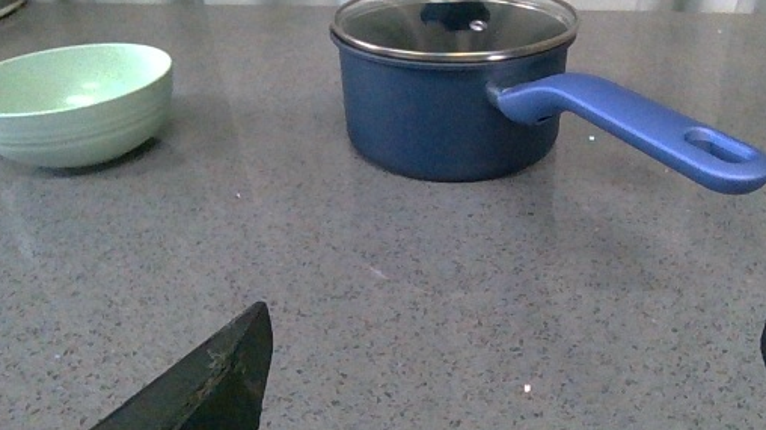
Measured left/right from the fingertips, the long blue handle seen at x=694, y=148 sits 8.6 centimeters to the right.
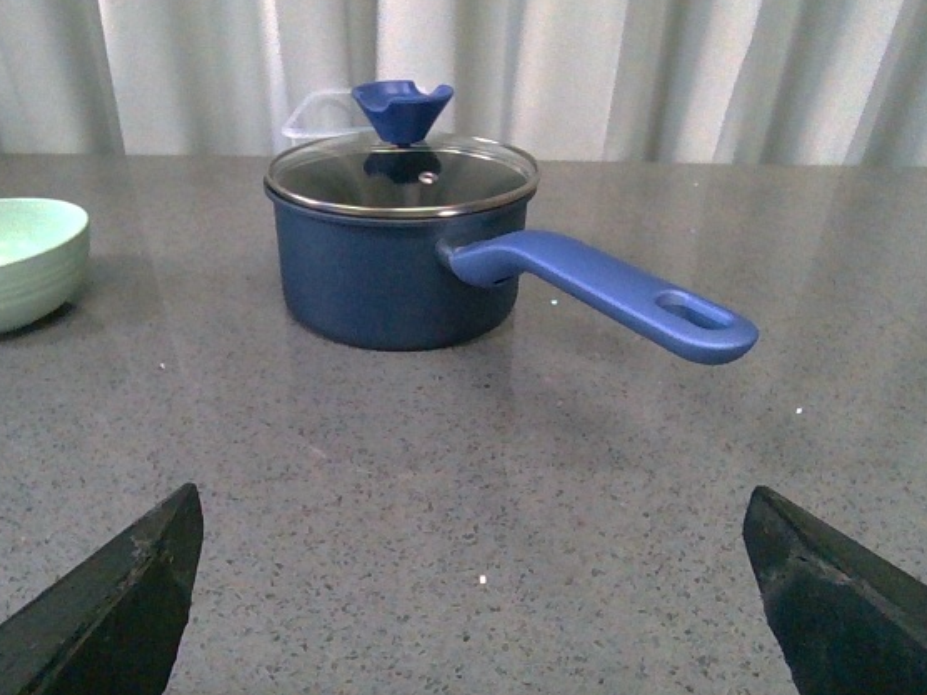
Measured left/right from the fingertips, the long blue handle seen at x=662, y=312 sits 8.3 centimeters to the right.
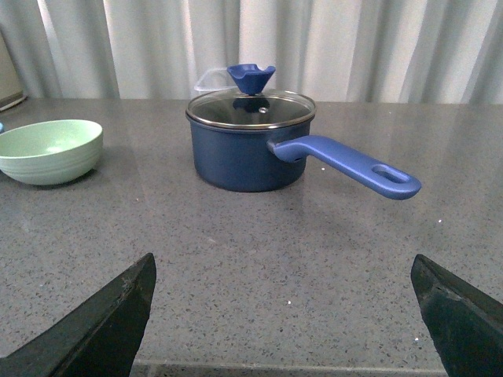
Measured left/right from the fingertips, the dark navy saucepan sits 0.8 centimeters to the left.
